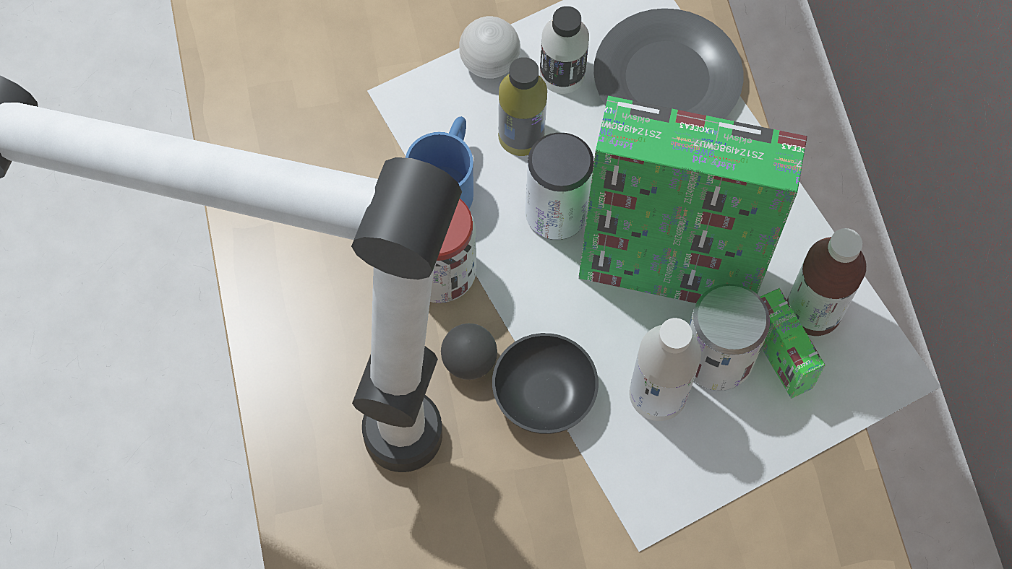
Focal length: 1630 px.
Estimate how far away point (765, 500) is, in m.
1.61
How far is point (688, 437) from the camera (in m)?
1.64
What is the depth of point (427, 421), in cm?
160.4
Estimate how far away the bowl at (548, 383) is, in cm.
161.5
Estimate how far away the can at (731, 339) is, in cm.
154.4
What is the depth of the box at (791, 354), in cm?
168.7
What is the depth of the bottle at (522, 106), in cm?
166.5
